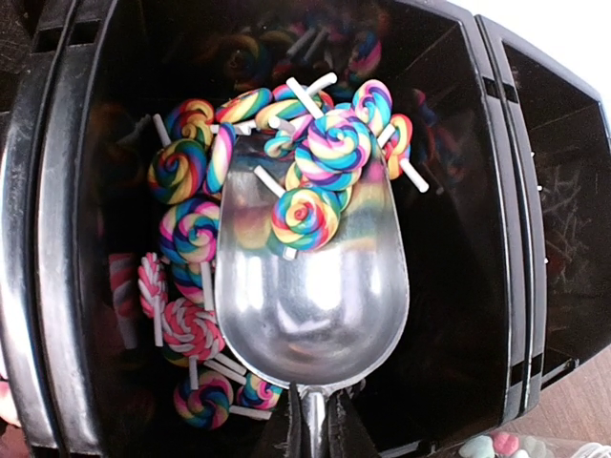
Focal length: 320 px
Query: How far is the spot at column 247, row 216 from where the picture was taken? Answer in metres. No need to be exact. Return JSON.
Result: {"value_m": 0.11}
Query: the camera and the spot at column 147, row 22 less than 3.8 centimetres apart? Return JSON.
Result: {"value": false}
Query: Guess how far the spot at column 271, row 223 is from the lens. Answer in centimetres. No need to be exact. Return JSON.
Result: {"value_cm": 12}
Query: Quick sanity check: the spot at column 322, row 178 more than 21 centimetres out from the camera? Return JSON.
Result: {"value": false}
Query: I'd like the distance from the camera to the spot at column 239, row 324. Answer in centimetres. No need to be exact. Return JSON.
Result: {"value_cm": 9}
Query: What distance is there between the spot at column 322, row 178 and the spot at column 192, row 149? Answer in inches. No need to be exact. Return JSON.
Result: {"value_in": 2}
